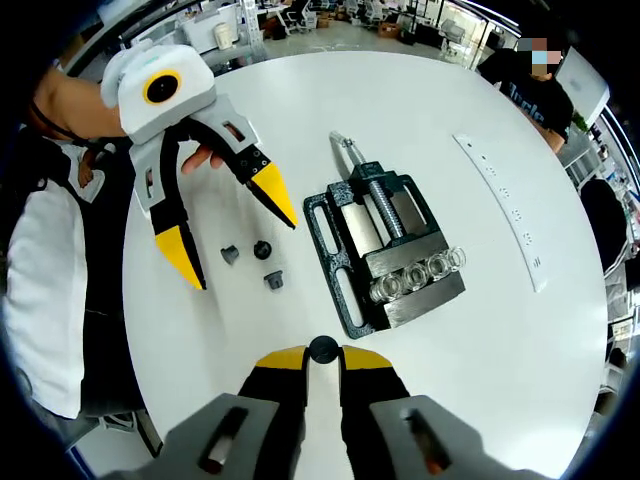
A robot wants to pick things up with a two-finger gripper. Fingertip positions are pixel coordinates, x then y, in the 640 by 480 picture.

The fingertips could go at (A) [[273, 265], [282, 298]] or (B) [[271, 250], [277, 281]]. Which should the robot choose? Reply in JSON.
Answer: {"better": "A", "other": "finger_hits_object"}

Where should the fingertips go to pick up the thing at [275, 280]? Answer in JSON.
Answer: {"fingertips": [[269, 265], [283, 299]]}

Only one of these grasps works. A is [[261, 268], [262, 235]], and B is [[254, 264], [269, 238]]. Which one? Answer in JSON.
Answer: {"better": "A", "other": "slips"}

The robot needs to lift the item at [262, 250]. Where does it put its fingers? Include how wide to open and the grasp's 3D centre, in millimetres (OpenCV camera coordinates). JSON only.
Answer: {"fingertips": [[249, 247], [278, 255]], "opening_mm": 34, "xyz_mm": [-60, 3, 209]}

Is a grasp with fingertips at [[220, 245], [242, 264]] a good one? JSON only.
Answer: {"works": true}

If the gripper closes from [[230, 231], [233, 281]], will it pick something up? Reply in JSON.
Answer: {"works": true}

